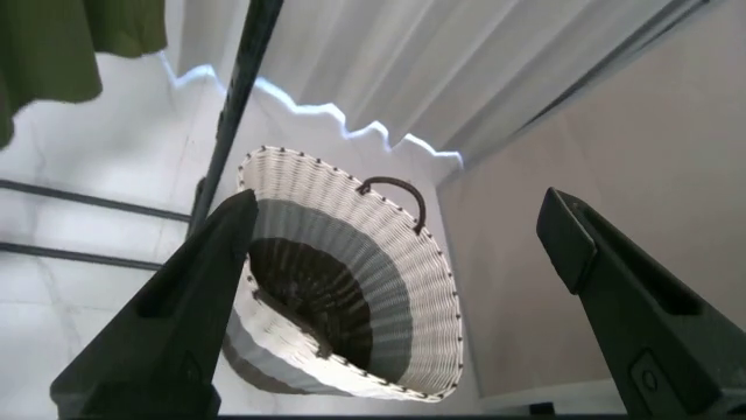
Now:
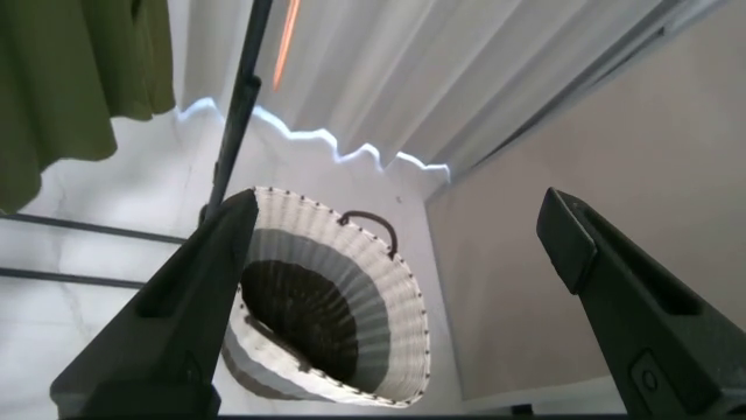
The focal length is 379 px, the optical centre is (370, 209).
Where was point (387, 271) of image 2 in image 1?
[411, 248]
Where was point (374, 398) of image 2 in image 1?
[403, 390]
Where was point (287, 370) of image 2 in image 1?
[300, 356]
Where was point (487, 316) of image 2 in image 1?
[508, 307]
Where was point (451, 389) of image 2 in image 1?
[468, 385]
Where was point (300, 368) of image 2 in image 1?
[317, 353]
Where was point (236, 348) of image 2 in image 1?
[238, 332]
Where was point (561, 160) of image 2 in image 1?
[592, 138]
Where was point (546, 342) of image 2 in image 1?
[576, 334]
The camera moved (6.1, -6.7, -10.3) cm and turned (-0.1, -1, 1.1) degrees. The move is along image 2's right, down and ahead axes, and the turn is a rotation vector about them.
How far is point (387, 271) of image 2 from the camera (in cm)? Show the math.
Same point in image 1: (411, 248)
Lens distortion: small
Without the rotation = (411, 248) rotated by (0.1, 1, -1.1) degrees = (418, 247)
Shift in x = 418 - 387 = 31 px
Pixels from centre = 418 - 370 = 48 px
Depth = (focal length · move right - pixels from centre · move ahead) / shift = (379 · 6.1 - 48 · (-10.3)) / 31 = (2311.9 - (-494.4)) / 31 = 2806.3 / 31 = 90.5 cm
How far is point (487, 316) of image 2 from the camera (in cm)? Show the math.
Same point in image 1: (508, 307)
Lens distortion: small
Without the rotation = (508, 307) rotated by (0.1, 1, -1.1) degrees = (517, 304)
Shift in x = 517 - 487 = 30 px
Pixels from centre = 517 - 370 = 147 px
Depth = (focal length · move right - pixels from centre · move ahead) / shift = (379 · 6.1 - 147 · (-10.3)) / 30 = (2311.9 - (-1514.1)) / 30 = 3826 / 30 = 127.5 cm
